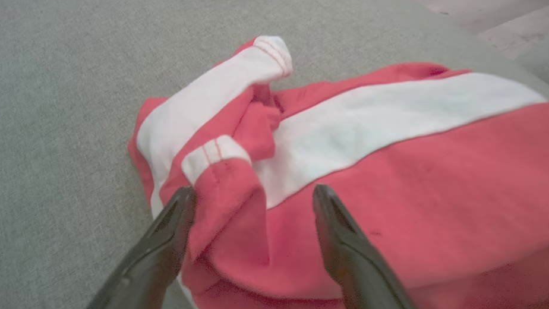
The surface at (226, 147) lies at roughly 10.8 cm from the camera.
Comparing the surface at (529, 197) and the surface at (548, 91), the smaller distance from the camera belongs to the surface at (529, 197).
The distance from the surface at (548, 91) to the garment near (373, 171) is 24.6 cm.
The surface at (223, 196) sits 9.7 cm from the camera.
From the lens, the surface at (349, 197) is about 11.6 cm away.
